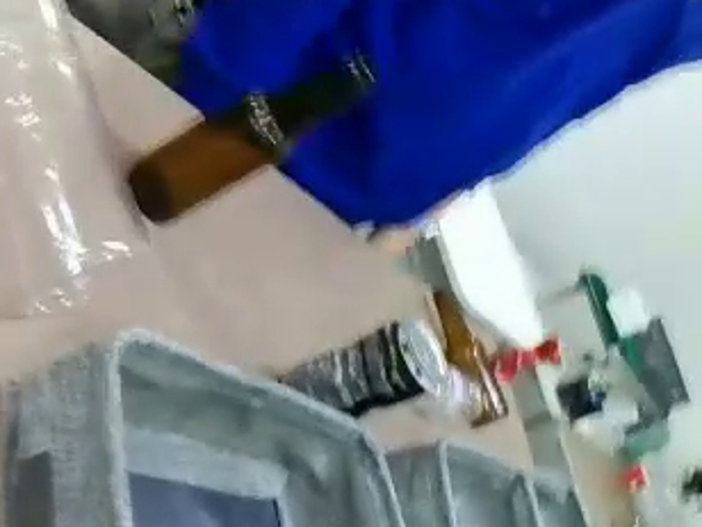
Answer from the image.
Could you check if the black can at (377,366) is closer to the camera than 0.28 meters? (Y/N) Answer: N.
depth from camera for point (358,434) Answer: 0.56 meters.
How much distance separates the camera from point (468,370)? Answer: 1.10 meters.
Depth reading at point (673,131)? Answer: 3.31 meters.
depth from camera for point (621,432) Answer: 2.79 meters.
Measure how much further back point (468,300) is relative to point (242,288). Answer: 0.69 meters.
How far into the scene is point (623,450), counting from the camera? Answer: 2.78 meters.
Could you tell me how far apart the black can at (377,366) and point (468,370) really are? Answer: 0.52 meters.
